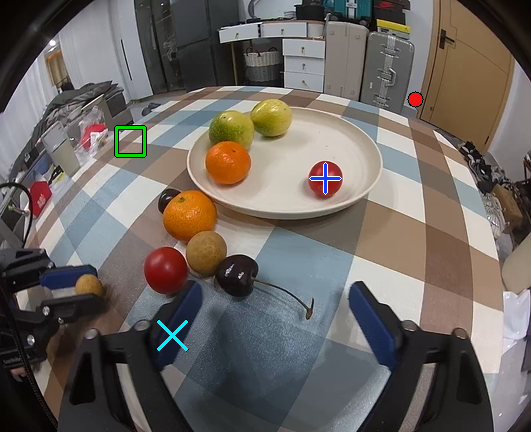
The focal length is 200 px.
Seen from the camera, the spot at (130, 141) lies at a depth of 28.9 cm.
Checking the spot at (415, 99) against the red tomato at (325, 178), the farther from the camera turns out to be the spot at (415, 99).
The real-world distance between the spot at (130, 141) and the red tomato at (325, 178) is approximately 36.8 cm.
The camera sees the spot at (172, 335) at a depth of 7.1 cm.
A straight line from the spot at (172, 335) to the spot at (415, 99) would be 221.4 cm long.
